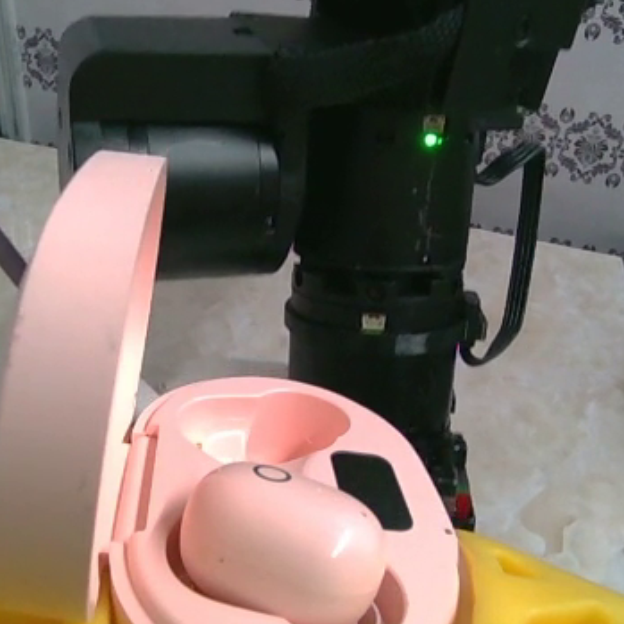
Input: Would rotating the camera to the left push the charging case located at <90, 485> further from the centre of view?
Output: no
Input: Scanning the photo from its left edge to its right, does the centre come before or after the lid?
Output: after
Input: Suppose the lid is rotated so it points at the earbud located at <278, 542>. Does it then point left or right in the camera's view?
Output: right
Input: Which image direction, left or right, takes a centred tool away from the charging case located at <90, 485>?
Output: right
